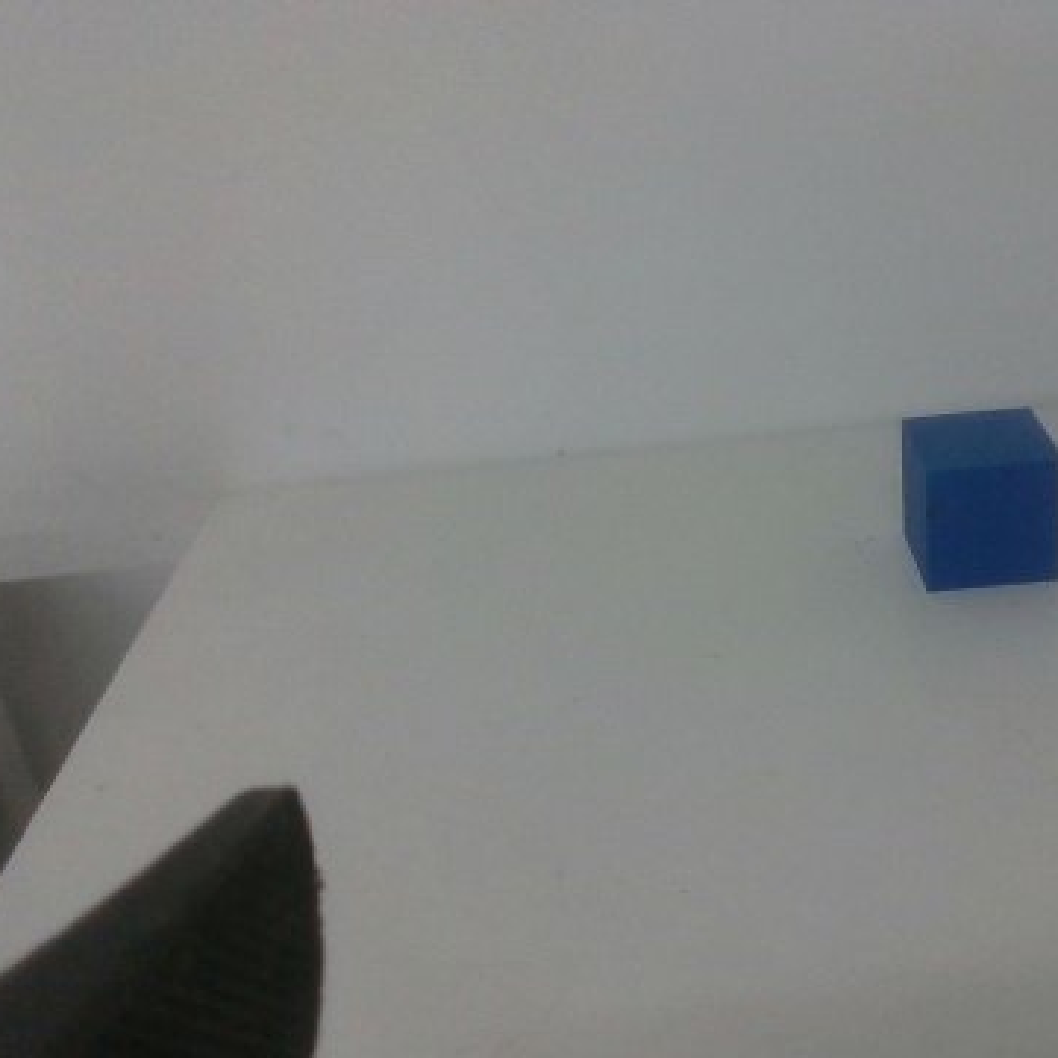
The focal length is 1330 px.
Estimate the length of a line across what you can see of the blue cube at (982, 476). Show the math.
Real size ≈ 6.9 cm
Endpoints: (978, 411), (990, 584)
Size in pixels = √((990 − 978)² + (584 − 411)²) = 173 px
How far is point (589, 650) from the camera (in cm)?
48.2
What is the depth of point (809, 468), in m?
0.605
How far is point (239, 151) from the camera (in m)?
0.569
